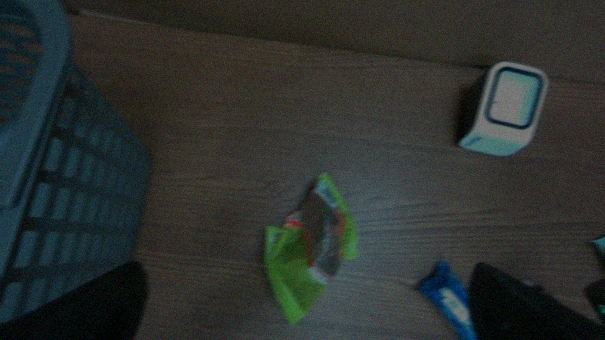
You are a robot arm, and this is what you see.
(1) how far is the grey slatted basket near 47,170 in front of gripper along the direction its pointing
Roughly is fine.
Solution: roughly 15 centimeters
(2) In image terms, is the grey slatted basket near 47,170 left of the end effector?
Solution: yes
